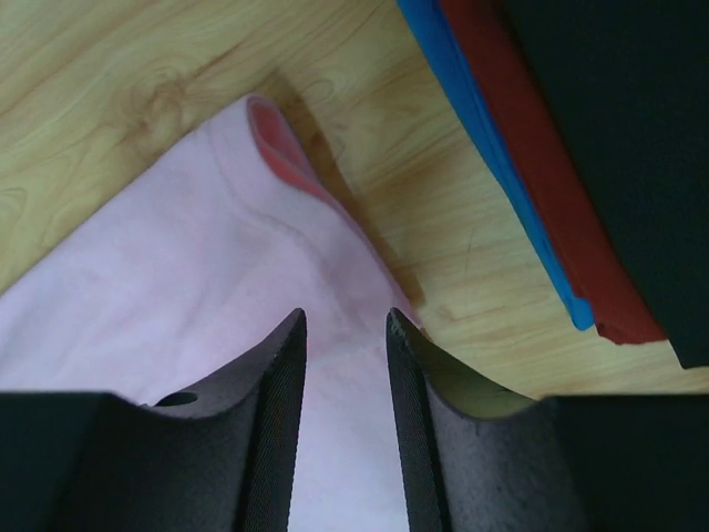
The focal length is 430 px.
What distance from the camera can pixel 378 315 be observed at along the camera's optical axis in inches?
6.53

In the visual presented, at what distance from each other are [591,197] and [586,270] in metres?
0.025

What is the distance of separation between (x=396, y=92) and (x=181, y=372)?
0.158 metres

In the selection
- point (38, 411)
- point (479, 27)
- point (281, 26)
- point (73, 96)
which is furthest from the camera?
point (73, 96)

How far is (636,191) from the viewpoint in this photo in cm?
9.6

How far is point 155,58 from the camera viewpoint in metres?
0.140

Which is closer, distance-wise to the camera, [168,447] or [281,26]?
[168,447]

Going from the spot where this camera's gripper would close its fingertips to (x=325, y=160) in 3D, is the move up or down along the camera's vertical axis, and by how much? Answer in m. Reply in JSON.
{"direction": "up", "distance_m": 0.055}

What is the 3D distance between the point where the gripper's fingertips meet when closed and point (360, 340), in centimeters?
2.8

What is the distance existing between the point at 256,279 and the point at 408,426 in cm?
9.0

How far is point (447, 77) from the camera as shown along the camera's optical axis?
0.404 feet

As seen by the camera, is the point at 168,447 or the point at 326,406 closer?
the point at 168,447

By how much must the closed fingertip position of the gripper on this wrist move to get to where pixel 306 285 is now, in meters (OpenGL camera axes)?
(-0.016, 0.012, -0.016)

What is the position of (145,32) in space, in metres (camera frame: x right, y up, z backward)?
(-0.066, 0.075, -0.137)

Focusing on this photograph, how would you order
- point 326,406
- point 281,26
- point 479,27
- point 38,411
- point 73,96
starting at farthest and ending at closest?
1. point 326,406
2. point 73,96
3. point 281,26
4. point 479,27
5. point 38,411

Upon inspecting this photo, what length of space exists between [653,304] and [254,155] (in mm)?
121

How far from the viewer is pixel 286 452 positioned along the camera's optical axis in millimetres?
108

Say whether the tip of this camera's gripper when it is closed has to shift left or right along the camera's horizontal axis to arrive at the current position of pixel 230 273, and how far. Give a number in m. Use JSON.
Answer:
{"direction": "left", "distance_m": 0.046}

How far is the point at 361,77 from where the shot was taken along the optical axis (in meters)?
0.131

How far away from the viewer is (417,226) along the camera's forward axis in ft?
0.492

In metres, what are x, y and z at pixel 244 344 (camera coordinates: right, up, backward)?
(-0.046, -0.035, -0.186)

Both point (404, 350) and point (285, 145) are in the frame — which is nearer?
point (404, 350)

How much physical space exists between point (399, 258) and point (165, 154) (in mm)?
92

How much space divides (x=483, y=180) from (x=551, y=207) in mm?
31

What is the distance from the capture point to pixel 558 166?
0.338 ft

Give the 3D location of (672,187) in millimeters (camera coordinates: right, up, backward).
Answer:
(72, 17, -94)

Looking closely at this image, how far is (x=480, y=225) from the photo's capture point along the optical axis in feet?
0.477
